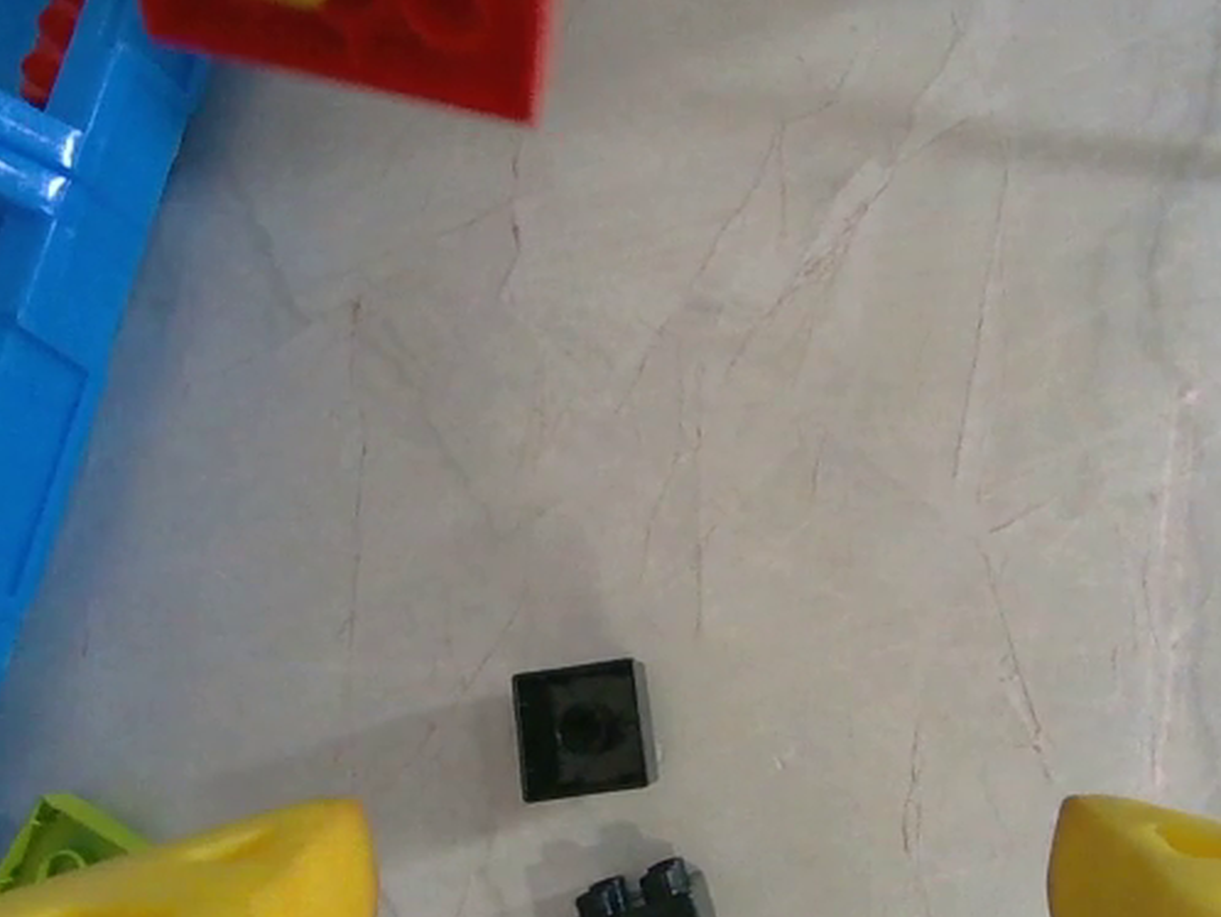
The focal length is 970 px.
Q: how wide is the matte black cube located at 582,717, more than 20 mm? (yes/no)
A: Yes.
Q: The green lego located at 69,834 to the glossy red four-stud plastic brick located at 435,13, how far?
A: 235 mm.
Q: Given the blue tray located at 42,197 and the glossy red four-stud plastic brick located at 435,13, return the one farther from the camera.
A: The blue tray.
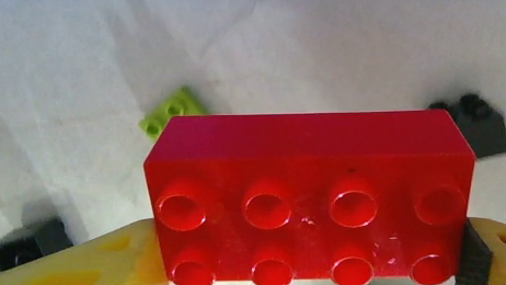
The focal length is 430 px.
Q: how wide is the red lego located at 348,197, more than 20 mm? (yes/no)
A: Yes.
